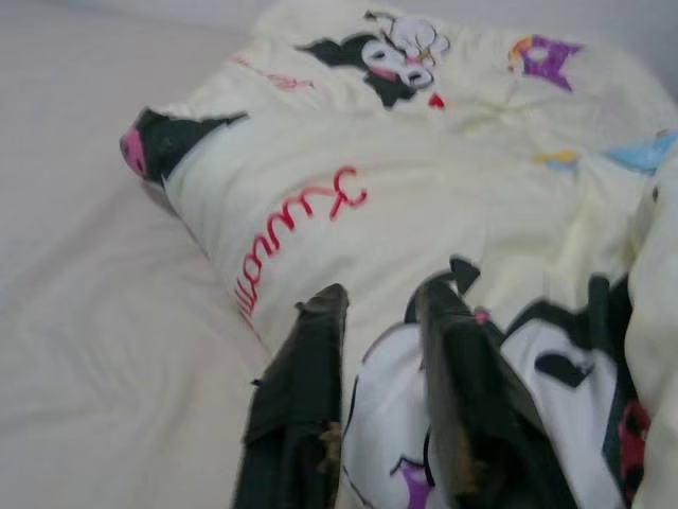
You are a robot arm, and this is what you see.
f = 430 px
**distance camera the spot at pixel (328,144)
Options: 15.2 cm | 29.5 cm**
29.5 cm

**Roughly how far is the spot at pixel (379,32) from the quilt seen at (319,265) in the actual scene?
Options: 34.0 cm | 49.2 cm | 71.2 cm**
49.2 cm

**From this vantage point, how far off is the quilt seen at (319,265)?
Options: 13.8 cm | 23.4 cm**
23.4 cm

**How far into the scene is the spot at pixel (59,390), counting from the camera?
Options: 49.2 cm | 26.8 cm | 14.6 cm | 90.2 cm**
26.8 cm

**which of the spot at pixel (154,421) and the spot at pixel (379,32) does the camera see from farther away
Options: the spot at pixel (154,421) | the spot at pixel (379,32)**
the spot at pixel (379,32)

